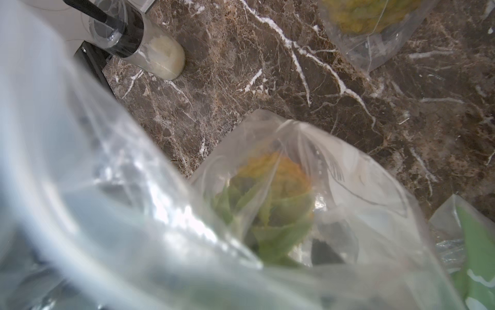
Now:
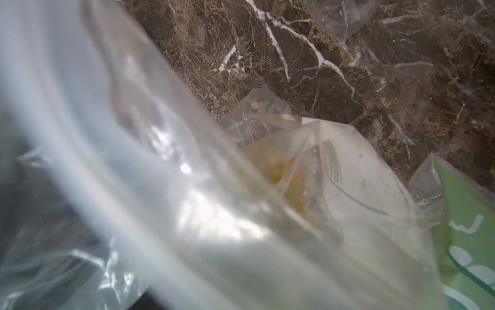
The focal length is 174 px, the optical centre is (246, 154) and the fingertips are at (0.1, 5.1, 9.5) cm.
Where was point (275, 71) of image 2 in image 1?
[297, 95]
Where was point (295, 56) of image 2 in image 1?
[318, 83]
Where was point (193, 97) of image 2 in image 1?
[218, 112]
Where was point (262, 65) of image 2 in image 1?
[285, 88]
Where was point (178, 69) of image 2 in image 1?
[208, 86]
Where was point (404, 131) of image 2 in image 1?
[426, 166]
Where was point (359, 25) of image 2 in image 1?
[384, 59]
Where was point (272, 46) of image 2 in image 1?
[296, 72]
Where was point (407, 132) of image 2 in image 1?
[430, 168]
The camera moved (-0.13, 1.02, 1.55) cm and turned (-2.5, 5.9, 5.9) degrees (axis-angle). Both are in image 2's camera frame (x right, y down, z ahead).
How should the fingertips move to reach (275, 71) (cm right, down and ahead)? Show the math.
In image 1: (297, 95)
Lens distortion: small, but non-square pixels can throw off triangulation
Estimated depth ≈ 24.2 cm
Right of the camera ≈ 4.1 cm
Down from the camera ≈ -10.7 cm
Offset = (right, down, depth) - fingertips = (4.1, -10.7, 24.2) - (0.1, 5.1, 9.5) = (4.0, -15.8, 14.7) cm
Would closing now pinch that exact spot? no
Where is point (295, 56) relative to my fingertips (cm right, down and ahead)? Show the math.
In image 1: (318, 83)
Lens distortion: small, but non-square pixels can throw off triangulation
Estimated depth ≈ 23.6 cm
Right of the camera ≈ 6.7 cm
Down from the camera ≈ -12.4 cm
Offset = (right, down, depth) - fingertips = (6.7, -12.4, 23.6) - (0.1, 5.1, 9.5) = (6.6, -17.5, 14.1) cm
Would closing now pinch that exact spot? no
